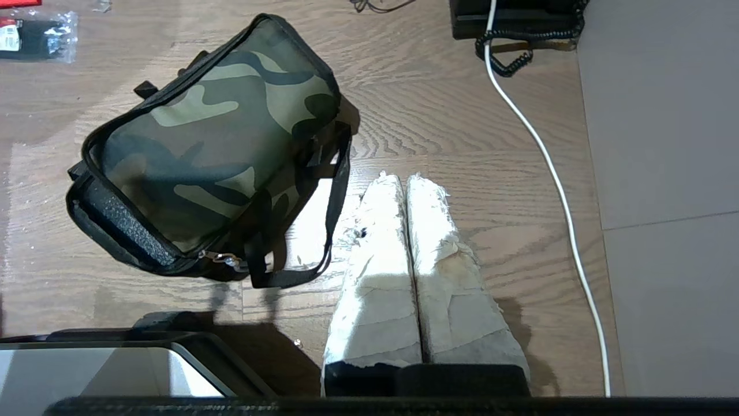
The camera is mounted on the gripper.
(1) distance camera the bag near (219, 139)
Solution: 0.48m
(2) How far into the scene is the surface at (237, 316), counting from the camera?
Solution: 0.62m
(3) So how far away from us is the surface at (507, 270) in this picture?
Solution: 0.61m
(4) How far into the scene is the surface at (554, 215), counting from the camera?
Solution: 0.62m
